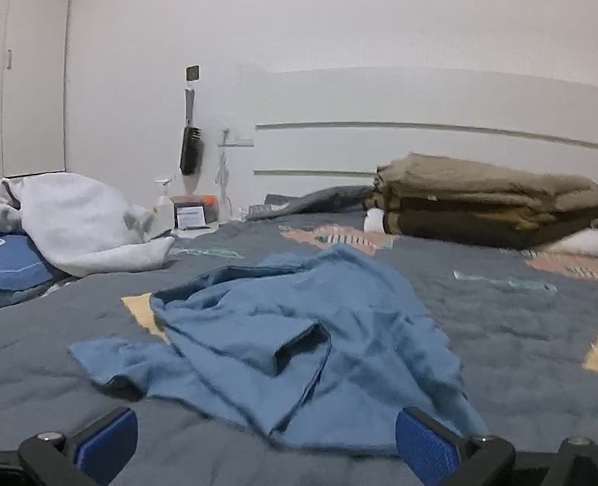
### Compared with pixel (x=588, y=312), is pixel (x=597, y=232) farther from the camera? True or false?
true

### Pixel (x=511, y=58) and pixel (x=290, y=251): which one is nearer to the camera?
pixel (x=290, y=251)

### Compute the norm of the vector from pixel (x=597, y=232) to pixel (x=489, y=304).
59.7 cm

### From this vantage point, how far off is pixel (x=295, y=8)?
139.5 cm

